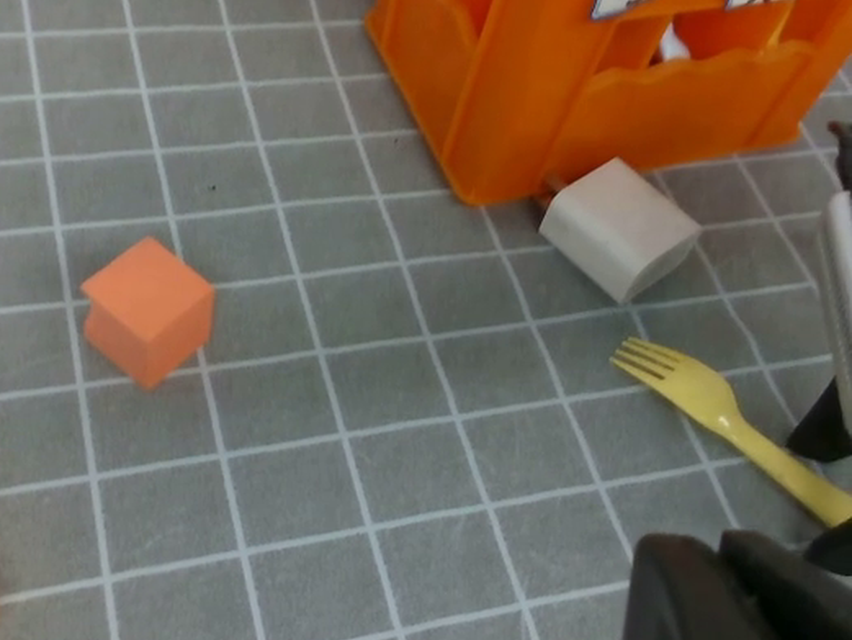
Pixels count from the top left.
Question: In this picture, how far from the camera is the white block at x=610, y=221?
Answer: 445 mm

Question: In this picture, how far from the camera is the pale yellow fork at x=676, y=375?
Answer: 438 mm

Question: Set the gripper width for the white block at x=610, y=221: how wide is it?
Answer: 61 mm

